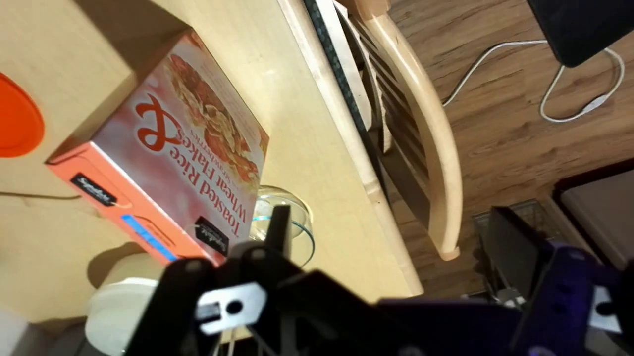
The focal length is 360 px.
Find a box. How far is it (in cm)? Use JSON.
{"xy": [164, 163], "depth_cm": 31.7}
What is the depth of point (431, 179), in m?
0.57
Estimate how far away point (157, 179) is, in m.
0.30
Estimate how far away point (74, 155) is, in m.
0.26
